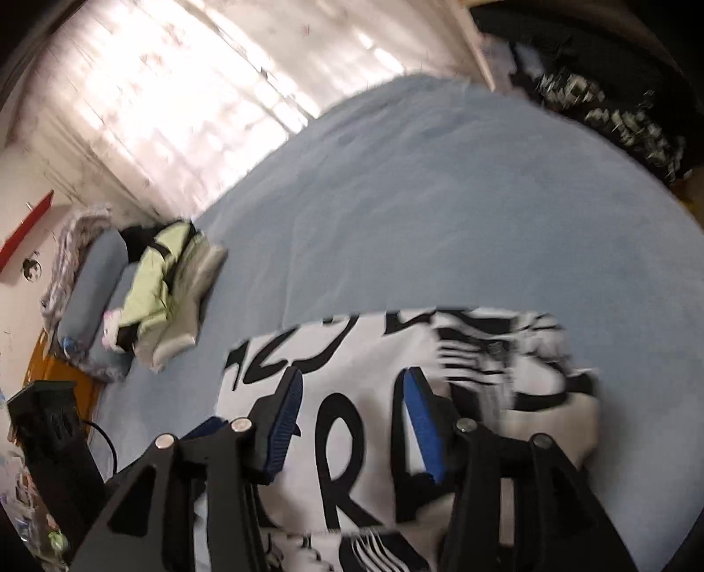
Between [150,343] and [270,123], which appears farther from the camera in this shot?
[270,123]

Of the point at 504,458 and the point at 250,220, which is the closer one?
the point at 504,458

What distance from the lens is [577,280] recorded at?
0.152 metres

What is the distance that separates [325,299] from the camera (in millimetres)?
299

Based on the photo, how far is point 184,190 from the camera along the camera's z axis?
118.2cm

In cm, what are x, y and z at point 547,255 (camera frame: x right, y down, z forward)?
(15.7, -3.9, 17.6)

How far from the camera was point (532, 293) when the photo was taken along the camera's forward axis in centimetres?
17.0

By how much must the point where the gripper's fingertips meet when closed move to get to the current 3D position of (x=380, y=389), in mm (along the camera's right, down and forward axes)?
(15, 12, 18)

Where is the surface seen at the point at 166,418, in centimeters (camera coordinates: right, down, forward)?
(-35.7, 22.2, 40.4)

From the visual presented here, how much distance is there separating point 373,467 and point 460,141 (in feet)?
1.270

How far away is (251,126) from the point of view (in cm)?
97.0

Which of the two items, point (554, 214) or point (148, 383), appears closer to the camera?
point (554, 214)

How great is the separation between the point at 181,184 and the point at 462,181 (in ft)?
4.753

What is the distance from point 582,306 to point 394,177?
288mm

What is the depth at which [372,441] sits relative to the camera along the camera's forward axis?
0.133 meters

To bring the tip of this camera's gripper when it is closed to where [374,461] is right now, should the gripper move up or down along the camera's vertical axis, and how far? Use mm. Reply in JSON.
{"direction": "down", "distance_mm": 47}

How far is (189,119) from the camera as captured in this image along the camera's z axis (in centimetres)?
87.5

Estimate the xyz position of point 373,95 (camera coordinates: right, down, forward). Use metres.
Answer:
(0.062, -0.587, 0.603)

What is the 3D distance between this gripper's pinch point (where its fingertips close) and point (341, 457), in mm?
52

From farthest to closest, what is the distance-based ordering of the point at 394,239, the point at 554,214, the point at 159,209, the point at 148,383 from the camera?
the point at 159,209, the point at 148,383, the point at 394,239, the point at 554,214

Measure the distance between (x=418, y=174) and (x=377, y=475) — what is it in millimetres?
333

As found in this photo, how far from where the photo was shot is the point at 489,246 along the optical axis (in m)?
0.213

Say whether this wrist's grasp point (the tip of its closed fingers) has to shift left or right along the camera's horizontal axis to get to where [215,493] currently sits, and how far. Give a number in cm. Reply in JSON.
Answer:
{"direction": "left", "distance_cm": 3.4}

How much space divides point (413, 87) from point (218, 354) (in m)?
0.725

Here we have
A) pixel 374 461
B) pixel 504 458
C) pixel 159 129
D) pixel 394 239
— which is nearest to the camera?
pixel 504 458

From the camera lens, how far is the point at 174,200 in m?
1.218

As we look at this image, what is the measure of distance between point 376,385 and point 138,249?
1544 mm
